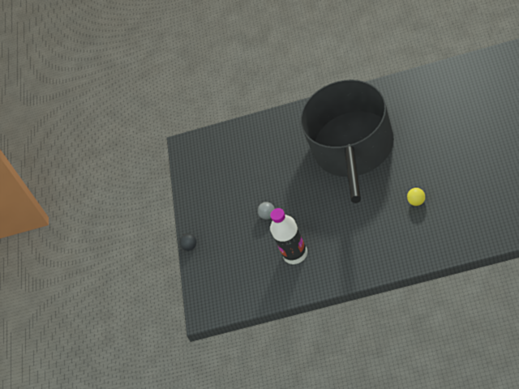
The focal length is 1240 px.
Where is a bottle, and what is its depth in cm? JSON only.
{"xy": [288, 237], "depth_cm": 268.7}
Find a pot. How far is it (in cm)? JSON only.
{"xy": [345, 125], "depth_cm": 295.5}
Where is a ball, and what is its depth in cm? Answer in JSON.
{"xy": [416, 196], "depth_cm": 273.9}
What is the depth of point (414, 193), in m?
2.742
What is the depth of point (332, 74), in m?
4.275
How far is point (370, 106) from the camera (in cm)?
293.6
